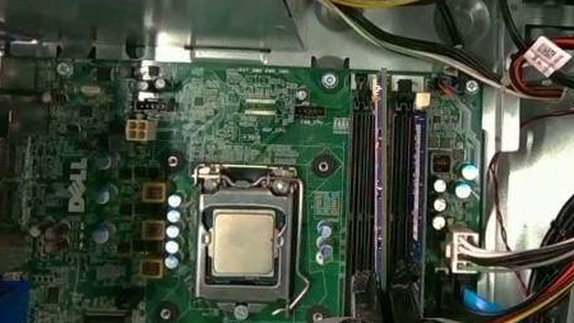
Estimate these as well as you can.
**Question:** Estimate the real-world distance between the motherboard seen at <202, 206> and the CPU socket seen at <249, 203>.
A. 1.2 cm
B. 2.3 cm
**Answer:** B

